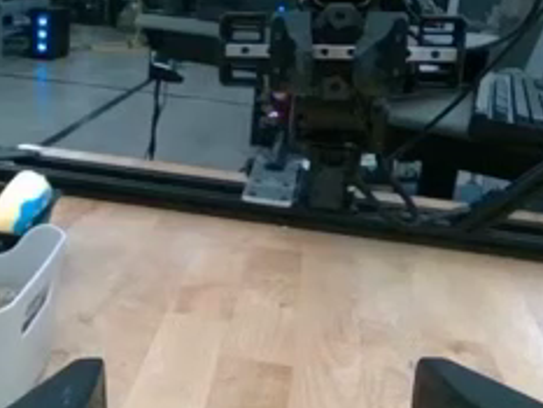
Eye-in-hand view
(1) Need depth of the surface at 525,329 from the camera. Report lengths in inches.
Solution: 23.9 inches
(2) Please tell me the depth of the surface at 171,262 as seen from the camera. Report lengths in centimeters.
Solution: 64.6 centimeters
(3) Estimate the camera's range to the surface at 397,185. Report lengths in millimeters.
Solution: 806 millimeters
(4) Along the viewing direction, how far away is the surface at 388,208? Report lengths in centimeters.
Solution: 80.2 centimeters
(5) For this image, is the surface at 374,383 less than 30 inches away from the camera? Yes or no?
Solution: yes
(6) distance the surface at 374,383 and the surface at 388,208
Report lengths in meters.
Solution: 0.333 meters
